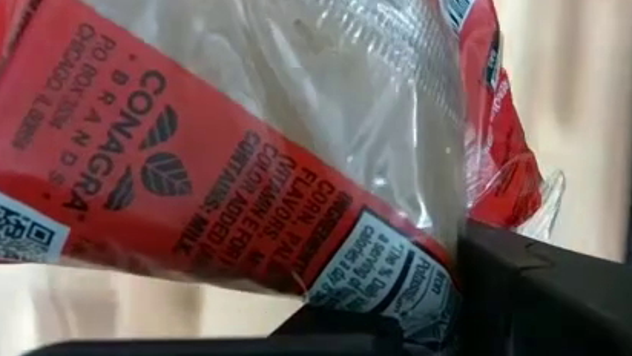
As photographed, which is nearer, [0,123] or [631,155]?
[0,123]

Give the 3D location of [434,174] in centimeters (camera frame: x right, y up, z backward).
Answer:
(1.9, 0.1, -7.8)

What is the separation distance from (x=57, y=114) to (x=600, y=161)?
42.1 cm

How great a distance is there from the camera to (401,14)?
0.080 m

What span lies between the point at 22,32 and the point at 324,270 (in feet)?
0.169

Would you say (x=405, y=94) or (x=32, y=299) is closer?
(x=405, y=94)

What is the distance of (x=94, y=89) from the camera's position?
0.068 m

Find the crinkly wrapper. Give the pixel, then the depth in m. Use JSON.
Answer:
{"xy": [226, 115], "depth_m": 0.070}

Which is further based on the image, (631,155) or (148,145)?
(631,155)

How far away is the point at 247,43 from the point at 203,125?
1.3cm

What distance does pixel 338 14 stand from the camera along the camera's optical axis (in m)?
0.077

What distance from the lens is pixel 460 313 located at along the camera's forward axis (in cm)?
7.1

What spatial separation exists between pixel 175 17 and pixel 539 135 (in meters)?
0.357

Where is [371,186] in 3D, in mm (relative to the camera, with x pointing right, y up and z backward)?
(8, -1, -73)

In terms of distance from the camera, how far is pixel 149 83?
0.225 ft

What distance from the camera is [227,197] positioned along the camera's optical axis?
71 millimetres

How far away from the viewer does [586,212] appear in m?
0.391

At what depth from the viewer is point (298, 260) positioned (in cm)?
7.4
